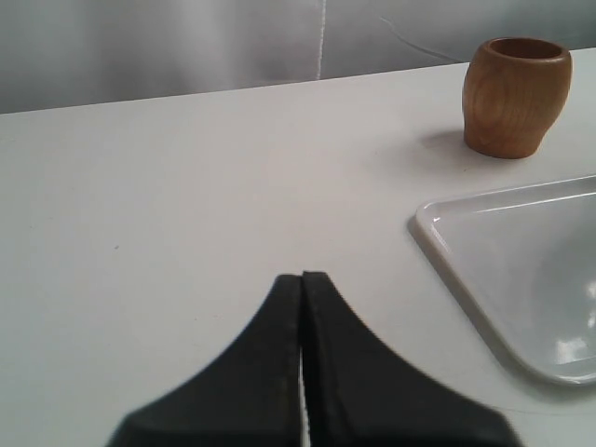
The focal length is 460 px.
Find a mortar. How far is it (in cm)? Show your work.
Location: (516, 96)
Edges: (504, 159), (524, 38)
Size in the image = √((524 - 504)² + (159 - 38)²) = 123 px
Real size ≈ 11.5 cm
Depth = focal length · real size / size in the image = 460 · 11.5 / 123 = 43.0 cm
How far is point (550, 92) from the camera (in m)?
0.400
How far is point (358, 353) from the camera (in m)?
0.077
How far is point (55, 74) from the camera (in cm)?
65.8
